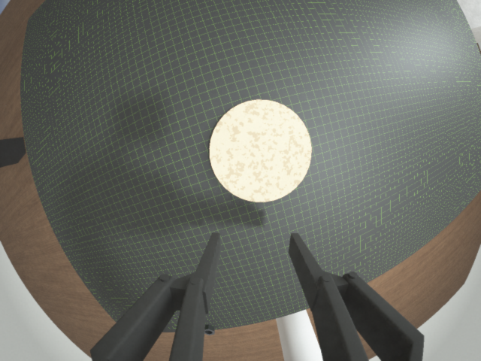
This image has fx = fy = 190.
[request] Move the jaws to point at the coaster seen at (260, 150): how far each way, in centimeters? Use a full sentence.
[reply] Getting the TCP in line with the coaster seen at (260, 150) takes 0.5 cm right and 6.5 cm up.
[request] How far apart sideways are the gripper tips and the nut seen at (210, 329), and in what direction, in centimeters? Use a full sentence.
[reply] The horizontal offset in the image from the tool tip to the nut seen at (210, 329) is 5.2 cm left.
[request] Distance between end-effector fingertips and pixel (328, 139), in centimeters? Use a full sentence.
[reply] The gap between the jaw tips and pixel (328, 139) is about 11.0 cm.
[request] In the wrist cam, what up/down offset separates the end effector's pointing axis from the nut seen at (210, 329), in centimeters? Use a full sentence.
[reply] The TCP, moving up or down in the tool frame to center on the nut seen at (210, 329), needs to go 16.7 cm down.
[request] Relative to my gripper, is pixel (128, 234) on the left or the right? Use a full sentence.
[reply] To bring the tool in line with pixel (128, 234), nudge it left.
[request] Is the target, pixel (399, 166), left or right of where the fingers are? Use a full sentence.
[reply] To center on pixel (399, 166), the arm must translate right.
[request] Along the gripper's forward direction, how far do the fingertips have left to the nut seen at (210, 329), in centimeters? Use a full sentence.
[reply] Ignoring sideways offset, the nut seen at (210, 329) is ahead of the fingertips along the gripper's axis by 3.6 cm.
